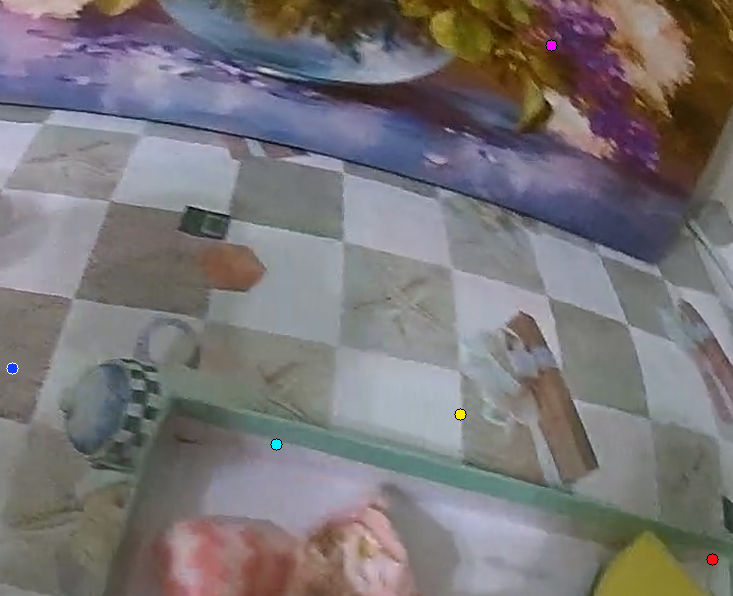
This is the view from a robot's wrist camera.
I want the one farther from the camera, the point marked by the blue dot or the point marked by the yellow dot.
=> point marked by the yellow dot
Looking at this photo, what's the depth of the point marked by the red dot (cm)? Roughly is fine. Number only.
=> 26
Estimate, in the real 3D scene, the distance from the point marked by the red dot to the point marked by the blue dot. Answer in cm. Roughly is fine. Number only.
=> 34
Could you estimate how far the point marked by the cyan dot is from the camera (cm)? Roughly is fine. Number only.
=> 23
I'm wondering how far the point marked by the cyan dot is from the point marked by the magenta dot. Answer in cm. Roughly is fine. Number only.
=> 28
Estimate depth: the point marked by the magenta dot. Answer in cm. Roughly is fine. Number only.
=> 34
